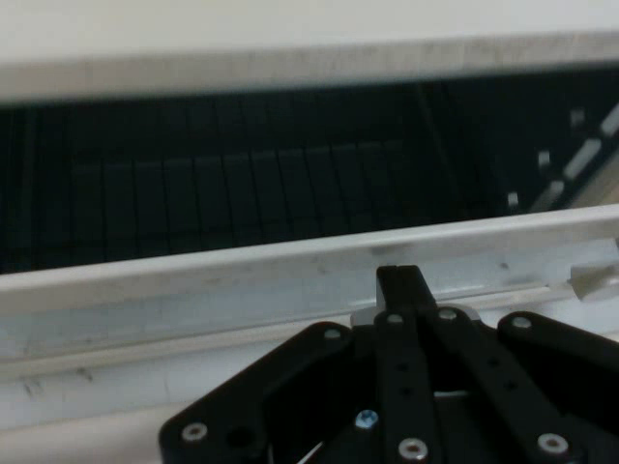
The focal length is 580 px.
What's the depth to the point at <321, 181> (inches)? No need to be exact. 20 inches
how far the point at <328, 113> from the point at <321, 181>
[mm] 78 millimeters
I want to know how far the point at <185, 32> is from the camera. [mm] 176 millimeters
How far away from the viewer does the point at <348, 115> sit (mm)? 554 millimeters
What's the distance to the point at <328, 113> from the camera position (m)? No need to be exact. 0.55 meters
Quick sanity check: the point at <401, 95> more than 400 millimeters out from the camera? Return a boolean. True
